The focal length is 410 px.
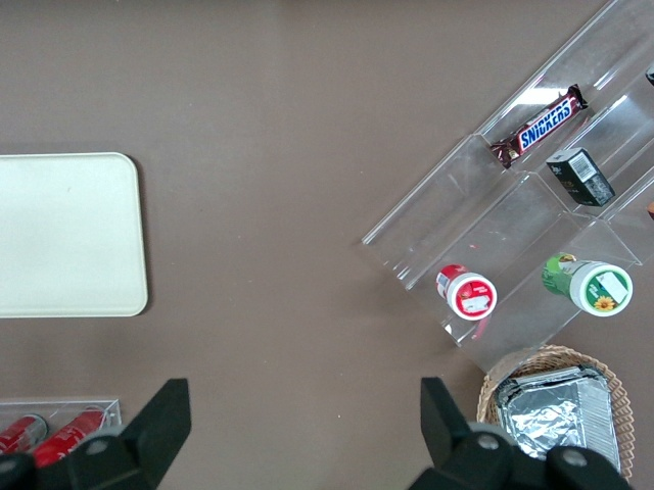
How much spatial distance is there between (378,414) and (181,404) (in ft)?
1.938

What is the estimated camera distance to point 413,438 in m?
0.670

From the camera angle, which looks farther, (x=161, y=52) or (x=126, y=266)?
(x=126, y=266)

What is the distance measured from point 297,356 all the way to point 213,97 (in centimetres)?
41.7

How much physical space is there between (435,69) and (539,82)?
5.70 inches

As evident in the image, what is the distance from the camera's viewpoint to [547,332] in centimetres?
56.3

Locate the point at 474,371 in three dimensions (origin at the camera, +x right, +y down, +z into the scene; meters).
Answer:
(0.227, 0.207, 0.652)

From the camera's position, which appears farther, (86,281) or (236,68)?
(86,281)

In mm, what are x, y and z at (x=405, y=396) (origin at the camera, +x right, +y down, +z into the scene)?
(116, 251, 657)

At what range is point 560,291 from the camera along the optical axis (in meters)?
0.442

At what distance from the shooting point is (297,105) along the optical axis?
0.592 meters

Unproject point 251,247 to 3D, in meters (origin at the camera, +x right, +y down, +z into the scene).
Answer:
(-0.126, 0.009, 0.626)

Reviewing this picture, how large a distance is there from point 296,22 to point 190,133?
22.1 centimetres

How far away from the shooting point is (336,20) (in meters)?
0.575

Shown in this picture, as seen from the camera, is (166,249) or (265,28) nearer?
(265,28)

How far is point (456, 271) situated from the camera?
45.6 centimetres

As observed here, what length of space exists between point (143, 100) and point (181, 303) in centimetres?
31.2

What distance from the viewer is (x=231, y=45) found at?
584mm

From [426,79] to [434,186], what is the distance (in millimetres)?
153

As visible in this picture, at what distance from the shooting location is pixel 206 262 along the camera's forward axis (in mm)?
633

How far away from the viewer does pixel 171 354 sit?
0.656 m
